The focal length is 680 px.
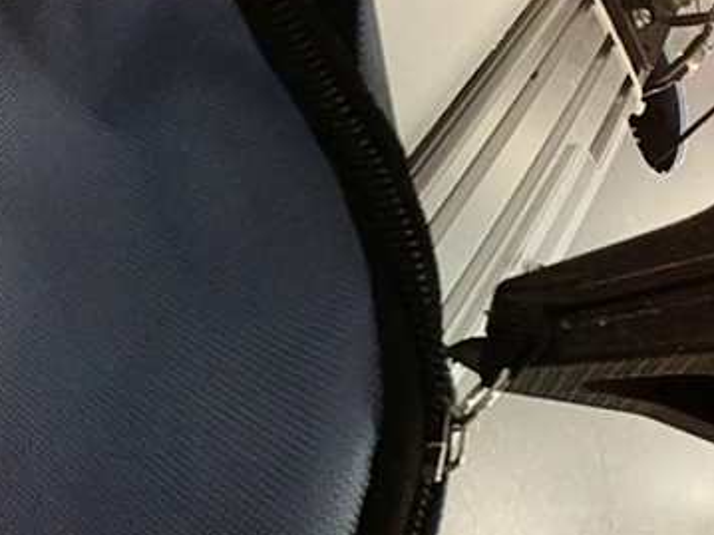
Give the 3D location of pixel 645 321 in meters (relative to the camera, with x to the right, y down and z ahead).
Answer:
(0.041, 0.007, 0.091)

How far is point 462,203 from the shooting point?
11.56 inches

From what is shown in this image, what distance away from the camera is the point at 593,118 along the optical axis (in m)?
0.36

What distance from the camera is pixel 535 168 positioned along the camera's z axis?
32.9cm

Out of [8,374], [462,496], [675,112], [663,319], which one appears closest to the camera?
[663,319]

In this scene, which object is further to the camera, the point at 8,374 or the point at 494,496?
the point at 494,496

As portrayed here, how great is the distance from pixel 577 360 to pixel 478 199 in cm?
21.0

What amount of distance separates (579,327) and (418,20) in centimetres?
22.9

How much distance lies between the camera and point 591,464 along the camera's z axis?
1.230ft

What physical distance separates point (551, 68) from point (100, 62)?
0.27 meters

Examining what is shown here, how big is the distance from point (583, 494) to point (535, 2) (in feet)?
0.92

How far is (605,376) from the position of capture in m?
0.10

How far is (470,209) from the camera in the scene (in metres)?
0.30

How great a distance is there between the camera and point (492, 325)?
0.340ft

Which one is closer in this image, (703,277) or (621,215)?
(703,277)

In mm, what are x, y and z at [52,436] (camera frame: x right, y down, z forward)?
(-56, 31, 114)

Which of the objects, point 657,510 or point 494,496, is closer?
point 494,496

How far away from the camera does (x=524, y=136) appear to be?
32.2 cm

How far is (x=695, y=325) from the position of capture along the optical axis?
0.09 m

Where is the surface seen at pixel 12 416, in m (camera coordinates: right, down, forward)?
(-0.064, 0.028, 0.113)

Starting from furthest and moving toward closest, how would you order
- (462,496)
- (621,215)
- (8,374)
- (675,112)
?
(675,112), (621,215), (462,496), (8,374)

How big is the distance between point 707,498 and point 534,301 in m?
0.54

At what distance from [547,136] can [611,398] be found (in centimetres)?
25.0
